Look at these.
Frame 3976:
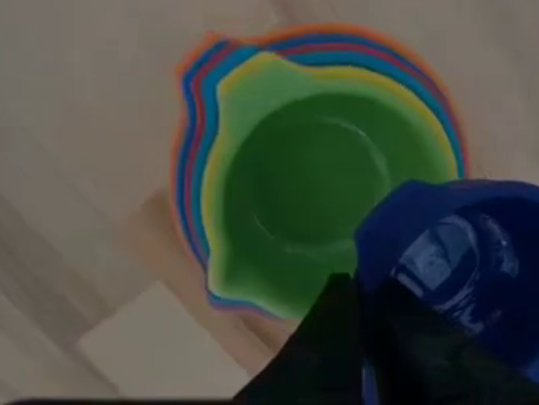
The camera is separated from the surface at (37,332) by 20.1 cm.
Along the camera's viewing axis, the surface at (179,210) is 18.7 cm out.
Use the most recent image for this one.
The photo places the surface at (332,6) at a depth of 18.3 cm.
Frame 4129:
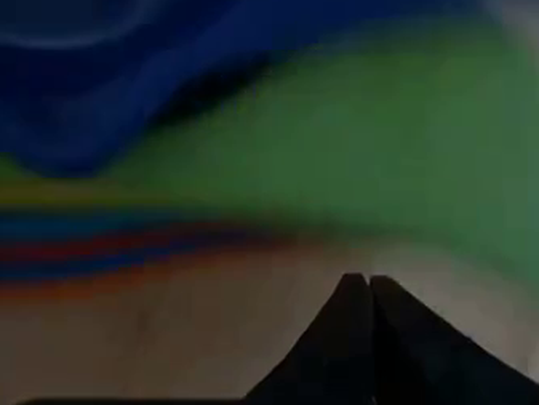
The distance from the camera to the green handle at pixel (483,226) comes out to 14.8 cm.
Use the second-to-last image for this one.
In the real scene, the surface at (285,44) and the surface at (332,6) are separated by 2.1 cm, point to point.
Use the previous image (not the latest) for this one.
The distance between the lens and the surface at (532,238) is 11.2 cm.
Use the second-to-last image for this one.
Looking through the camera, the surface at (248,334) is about 20.9 cm away.
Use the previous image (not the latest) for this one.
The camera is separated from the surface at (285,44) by 18.5 cm.
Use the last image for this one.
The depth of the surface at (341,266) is 13.0 cm.
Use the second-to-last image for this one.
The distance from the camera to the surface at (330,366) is 6.5 cm.
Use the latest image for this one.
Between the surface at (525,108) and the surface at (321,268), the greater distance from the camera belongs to the surface at (525,108).
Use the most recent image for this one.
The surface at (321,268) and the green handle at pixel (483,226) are 5.5 cm apart.
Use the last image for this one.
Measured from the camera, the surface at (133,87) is 11.6 cm away.
